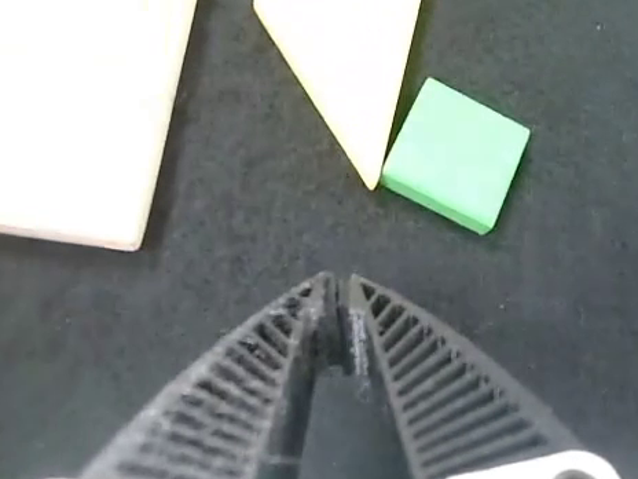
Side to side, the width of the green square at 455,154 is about 0.04 m.
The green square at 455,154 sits 0.18 m from the camera.
